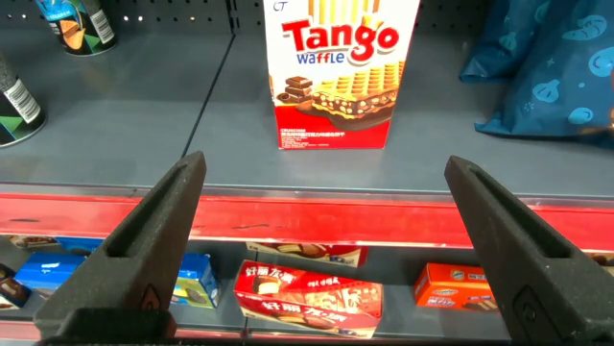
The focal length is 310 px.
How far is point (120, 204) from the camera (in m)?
0.257
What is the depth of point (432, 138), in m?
0.293
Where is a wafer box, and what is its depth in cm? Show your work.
Pixel: (335, 71)
Edge pixels: (269, 74), (402, 74)
Apparent span = 402 − 269 = 133 px
True span ≈ 9.8 cm
Depth = focal length × true span ÷ apparent span = 310 × 9.8 ÷ 133 = 22.8 cm
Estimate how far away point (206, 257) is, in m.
0.511
